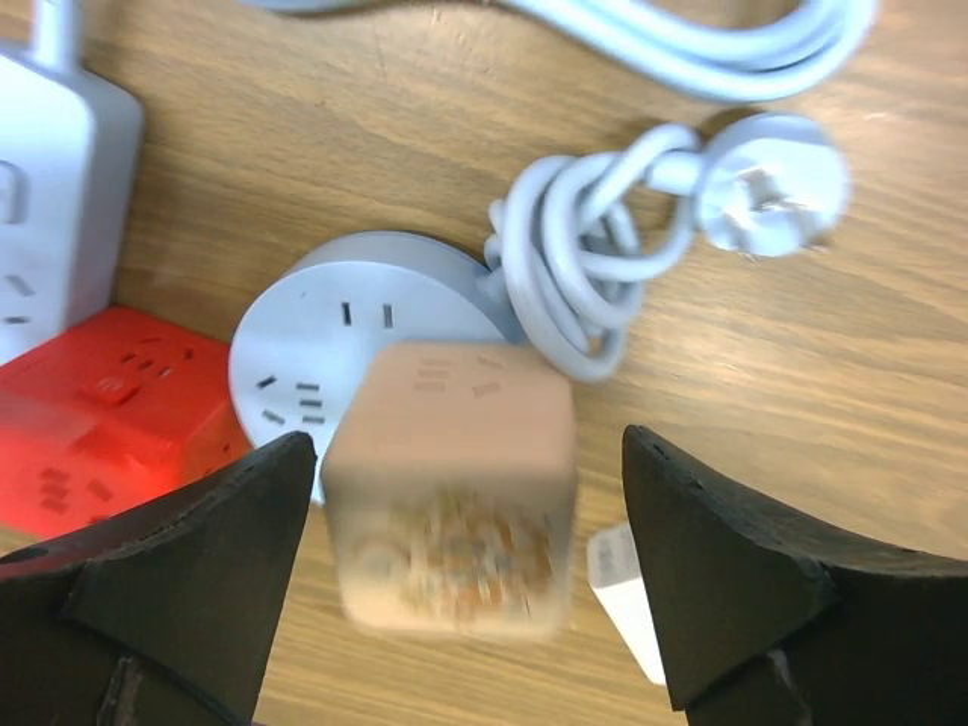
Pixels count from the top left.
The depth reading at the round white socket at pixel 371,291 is 17 cm.
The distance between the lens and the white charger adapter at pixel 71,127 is 16 cm.
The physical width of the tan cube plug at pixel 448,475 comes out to 5 cm.
